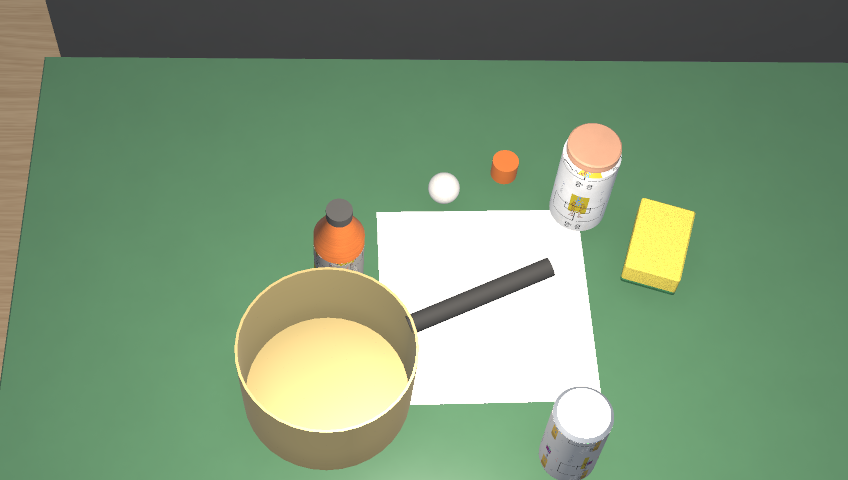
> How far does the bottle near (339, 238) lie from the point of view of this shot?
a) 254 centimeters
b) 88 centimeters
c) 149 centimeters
c
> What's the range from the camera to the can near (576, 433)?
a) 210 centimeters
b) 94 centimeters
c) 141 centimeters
c
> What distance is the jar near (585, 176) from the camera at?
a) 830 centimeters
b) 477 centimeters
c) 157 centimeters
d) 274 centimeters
c
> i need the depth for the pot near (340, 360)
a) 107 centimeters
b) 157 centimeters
b
